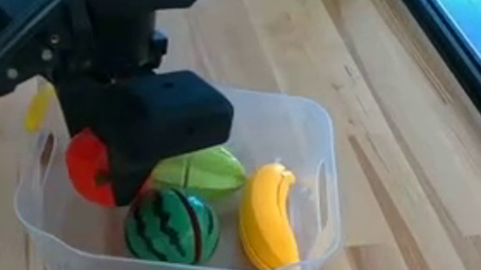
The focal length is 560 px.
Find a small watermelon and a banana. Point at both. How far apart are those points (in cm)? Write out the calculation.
Small watermelon: at (172, 227), depth ≈ 37.6 cm
Banana: at (268, 239), depth ≈ 38.6 cm
Gap across the image ≈ 6.6 cm
Depth gap = 38.6 − 37.6 = 1.0 cm
Total distance = √(gap across the image² + depth gap²) = √(6.6² + 1.0²) = 6.7 cm
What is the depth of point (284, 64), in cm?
56.8
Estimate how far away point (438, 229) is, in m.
0.45
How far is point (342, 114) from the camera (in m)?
0.53
